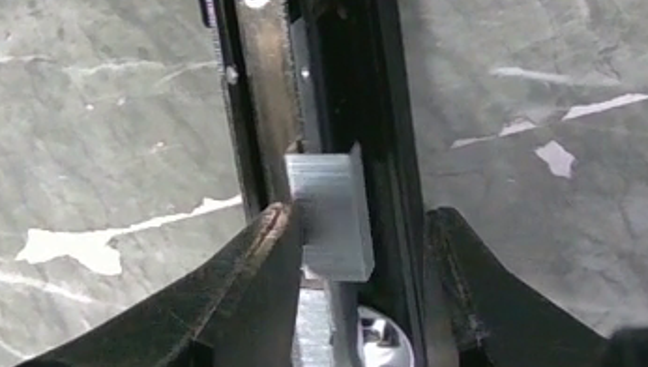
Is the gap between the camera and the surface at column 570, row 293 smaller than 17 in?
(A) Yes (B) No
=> (A) Yes
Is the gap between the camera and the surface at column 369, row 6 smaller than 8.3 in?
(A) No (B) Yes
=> (B) Yes
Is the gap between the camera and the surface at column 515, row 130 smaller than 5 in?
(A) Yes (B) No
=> (B) No
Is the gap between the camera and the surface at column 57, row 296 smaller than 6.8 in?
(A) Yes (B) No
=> (B) No
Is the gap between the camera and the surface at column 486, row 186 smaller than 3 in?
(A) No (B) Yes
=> (A) No
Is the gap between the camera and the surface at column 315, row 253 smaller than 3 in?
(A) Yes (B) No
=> (B) No
